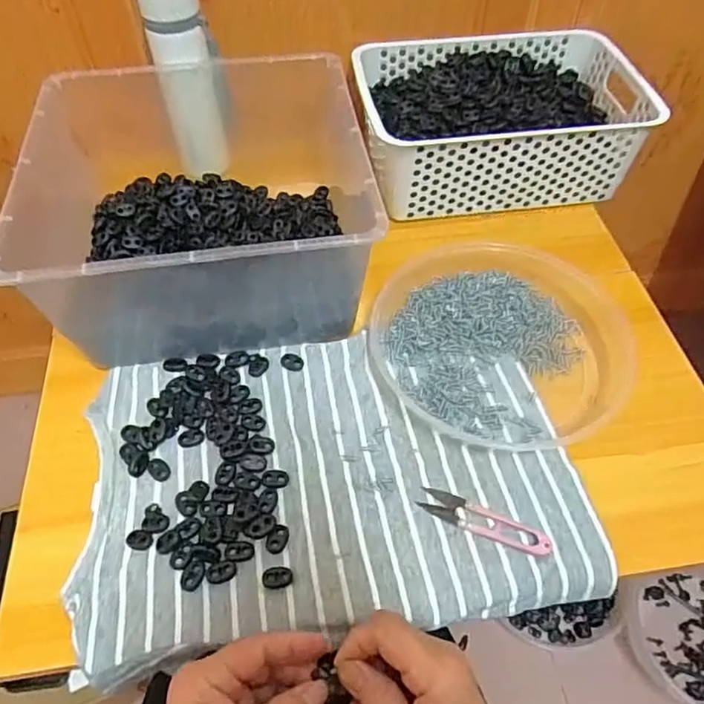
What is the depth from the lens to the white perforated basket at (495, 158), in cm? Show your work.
Opposite edges: (364, 136), (667, 106)
True span parallel to the image plane ≈ 35.4 cm
Apparent span = √((667 - 364)² + (136 - 106)²) = 304 px
Focal length ≈ 590 px
Depth = focal length · true span / apparent span = 590 · 35.4 / 304 = 68.7 cm
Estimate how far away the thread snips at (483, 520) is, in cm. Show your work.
Opposite edges: (423, 489), (552, 546)
True span parallel to the image plane ≈ 10.8 cm
Apparent span = √((552 - 423)² + (546 - 489)²) = 141 px
Depth = focal length · true span / apparent span = 590 · 10.8 / 141 = 45.2 cm
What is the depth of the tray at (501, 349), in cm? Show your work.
Opposite edges: (367, 343), (634, 343)
True span parallel to the image plane ≈ 24.8 cm
Apparent span = 634 - 367 = 267 px
Depth = focal length · true span / apparent span = 590 · 24.8 / 267 = 54.8 cm
